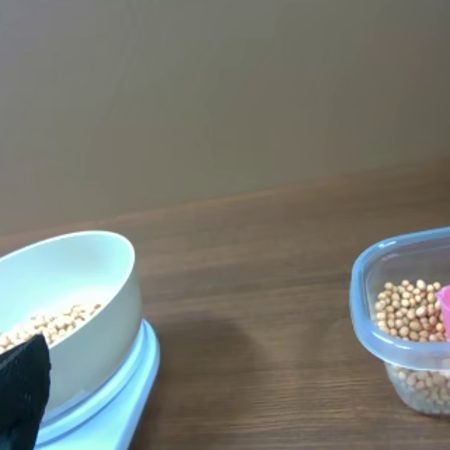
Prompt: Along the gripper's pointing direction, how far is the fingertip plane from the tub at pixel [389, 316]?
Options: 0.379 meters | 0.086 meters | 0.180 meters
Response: 0.180 meters

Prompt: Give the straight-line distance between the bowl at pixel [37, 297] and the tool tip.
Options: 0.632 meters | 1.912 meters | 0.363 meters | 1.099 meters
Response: 0.363 meters

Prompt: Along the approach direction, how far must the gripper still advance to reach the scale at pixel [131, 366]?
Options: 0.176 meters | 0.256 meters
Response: 0.176 meters

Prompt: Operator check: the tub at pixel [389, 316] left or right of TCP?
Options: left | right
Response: right

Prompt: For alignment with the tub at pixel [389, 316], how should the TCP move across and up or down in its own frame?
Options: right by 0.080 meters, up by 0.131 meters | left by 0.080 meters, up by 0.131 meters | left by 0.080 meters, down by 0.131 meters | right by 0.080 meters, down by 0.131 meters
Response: right by 0.080 meters, down by 0.131 meters

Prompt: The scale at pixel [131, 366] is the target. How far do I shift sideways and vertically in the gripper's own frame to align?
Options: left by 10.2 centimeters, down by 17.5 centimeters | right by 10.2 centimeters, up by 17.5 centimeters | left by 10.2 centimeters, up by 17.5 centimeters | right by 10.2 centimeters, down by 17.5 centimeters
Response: left by 10.2 centimeters, down by 17.5 centimeters

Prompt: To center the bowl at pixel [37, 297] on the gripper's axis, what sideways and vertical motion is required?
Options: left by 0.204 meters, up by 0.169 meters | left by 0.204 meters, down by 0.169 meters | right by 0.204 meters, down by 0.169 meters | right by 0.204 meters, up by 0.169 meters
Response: left by 0.204 meters, down by 0.169 meters

